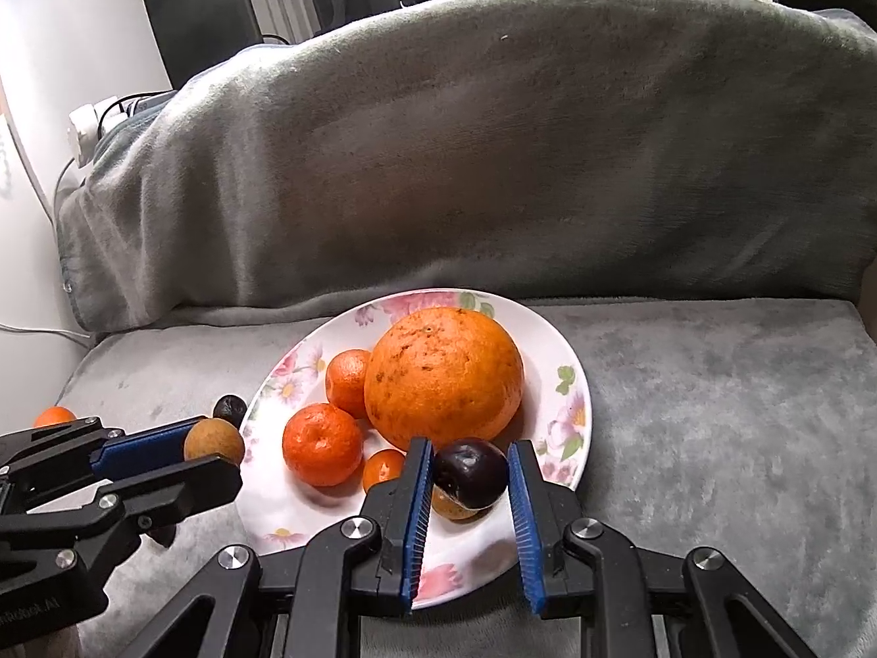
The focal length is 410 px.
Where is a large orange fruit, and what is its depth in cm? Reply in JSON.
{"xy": [447, 376], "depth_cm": 15.3}
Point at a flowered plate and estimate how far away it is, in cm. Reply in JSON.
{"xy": [278, 507], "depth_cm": 16.8}
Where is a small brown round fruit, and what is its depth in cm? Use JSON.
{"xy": [212, 436], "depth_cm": 12.1}
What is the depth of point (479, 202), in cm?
22.6
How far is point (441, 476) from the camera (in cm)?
11.4
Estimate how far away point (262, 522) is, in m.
0.16
